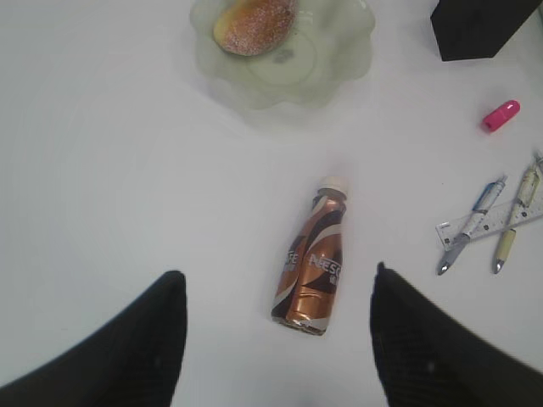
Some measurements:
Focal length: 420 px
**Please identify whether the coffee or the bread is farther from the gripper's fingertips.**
bread

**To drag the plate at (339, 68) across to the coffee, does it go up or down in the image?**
down

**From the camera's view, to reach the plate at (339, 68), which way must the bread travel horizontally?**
right

